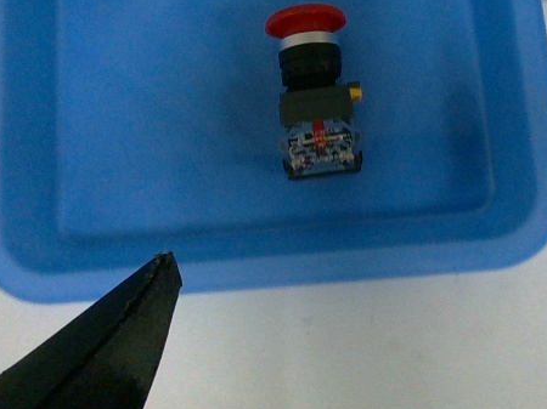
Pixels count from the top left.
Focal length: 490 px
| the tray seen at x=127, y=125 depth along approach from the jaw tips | 147 millimeters |
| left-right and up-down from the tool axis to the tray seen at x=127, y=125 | left: 110 millimeters, then down: 41 millimeters |
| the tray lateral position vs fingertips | left: 110 millimeters |
